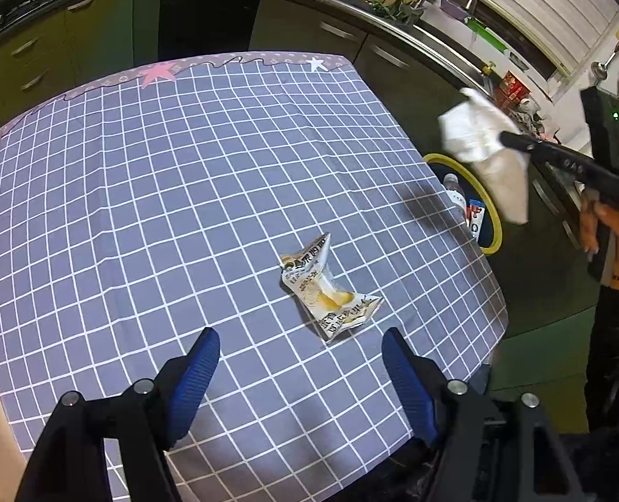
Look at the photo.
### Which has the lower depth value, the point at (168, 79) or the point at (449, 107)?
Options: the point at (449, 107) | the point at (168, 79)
the point at (168, 79)

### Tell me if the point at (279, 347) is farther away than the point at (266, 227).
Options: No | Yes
No

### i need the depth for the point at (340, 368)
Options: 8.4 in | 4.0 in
8.4 in

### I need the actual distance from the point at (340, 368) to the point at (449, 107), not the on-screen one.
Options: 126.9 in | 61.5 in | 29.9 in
29.9 in

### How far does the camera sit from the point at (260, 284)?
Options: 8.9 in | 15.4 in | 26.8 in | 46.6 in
8.9 in

